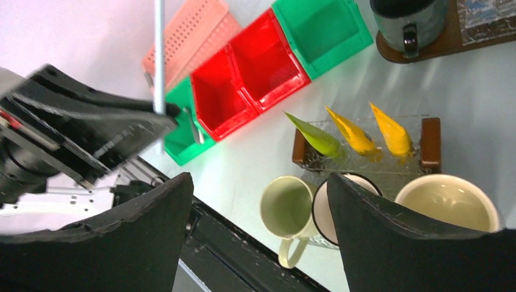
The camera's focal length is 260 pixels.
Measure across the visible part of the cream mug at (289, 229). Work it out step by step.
Physical size ≈ 12.8 cm
Edge pixels: (287, 176), (291, 267)
Apparent size = √((291 - 287)² + (267 - 176)²) = 91 px
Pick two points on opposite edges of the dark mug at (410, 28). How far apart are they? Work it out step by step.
Physical size ≈ 8.8 cm
Edge pixels: (379, 28), (443, 28)
Apparent size = 443 - 379 = 64 px
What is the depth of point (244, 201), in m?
0.52
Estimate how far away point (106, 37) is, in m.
0.70
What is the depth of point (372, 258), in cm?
9.0
